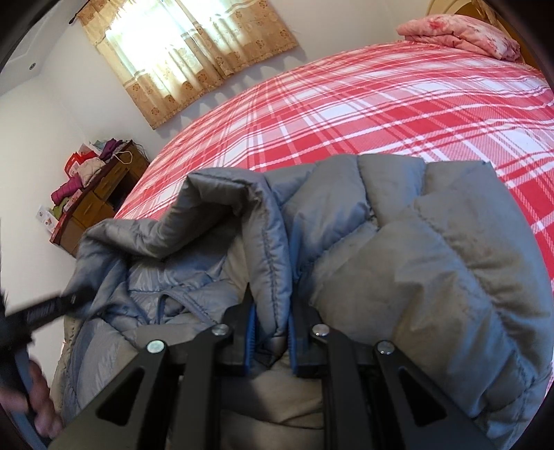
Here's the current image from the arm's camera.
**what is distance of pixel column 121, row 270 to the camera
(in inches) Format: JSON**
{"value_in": 8.1}

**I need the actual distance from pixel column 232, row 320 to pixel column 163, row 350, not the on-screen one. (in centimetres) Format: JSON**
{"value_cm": 3.3}

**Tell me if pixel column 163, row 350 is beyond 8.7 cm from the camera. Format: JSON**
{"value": false}

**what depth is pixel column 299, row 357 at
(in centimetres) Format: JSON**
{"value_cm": 6.7}

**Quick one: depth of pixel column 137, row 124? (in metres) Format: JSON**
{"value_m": 1.643}

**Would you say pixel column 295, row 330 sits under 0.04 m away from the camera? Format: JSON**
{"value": false}

